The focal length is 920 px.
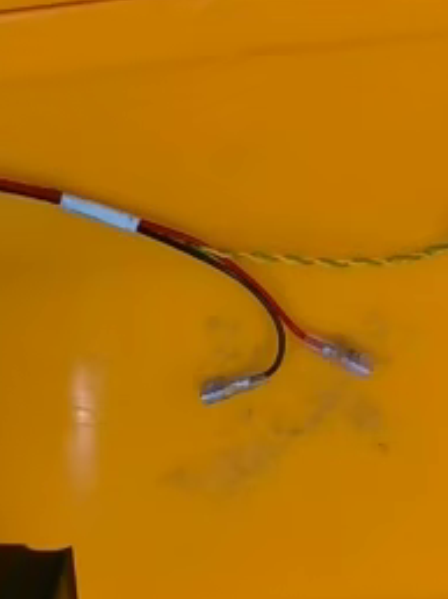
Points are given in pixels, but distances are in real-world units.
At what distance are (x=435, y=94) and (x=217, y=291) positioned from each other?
8.8cm

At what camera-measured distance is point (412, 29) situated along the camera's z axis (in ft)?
0.553

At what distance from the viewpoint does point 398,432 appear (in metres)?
0.305

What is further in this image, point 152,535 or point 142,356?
point 152,535

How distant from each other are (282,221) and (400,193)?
0.114 feet

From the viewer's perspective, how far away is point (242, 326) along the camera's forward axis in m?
0.285

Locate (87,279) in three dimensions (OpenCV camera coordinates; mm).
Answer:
(-41, -7, 280)

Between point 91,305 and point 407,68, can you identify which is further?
point 91,305

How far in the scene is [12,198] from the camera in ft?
0.872

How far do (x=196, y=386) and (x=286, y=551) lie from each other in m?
0.077

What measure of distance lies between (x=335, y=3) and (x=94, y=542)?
23.0 cm

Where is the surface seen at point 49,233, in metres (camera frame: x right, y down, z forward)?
(-0.050, -0.020, 0.271)

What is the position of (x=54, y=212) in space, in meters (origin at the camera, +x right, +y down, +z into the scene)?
(-0.049, -0.026, 0.268)

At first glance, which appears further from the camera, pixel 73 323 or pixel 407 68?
pixel 73 323

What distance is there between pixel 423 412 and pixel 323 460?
0.037 meters

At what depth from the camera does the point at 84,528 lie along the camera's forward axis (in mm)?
336

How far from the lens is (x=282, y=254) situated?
0.887ft

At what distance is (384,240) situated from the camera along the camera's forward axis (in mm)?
266

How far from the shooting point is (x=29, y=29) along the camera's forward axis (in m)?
0.174

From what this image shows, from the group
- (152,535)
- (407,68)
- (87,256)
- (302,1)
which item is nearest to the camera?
(302,1)

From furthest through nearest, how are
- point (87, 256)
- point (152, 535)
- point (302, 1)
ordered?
point (152, 535) → point (87, 256) → point (302, 1)

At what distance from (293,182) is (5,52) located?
0.337ft

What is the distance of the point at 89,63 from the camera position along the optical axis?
17.7cm
